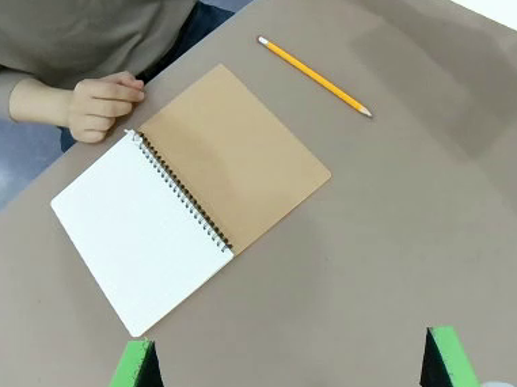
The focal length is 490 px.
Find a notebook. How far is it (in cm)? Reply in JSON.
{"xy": [194, 185], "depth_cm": 55.8}
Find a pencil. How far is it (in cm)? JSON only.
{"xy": [276, 49], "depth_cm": 59.2}
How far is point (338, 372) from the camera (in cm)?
45.6
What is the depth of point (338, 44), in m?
0.58
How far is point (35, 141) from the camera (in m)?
1.70
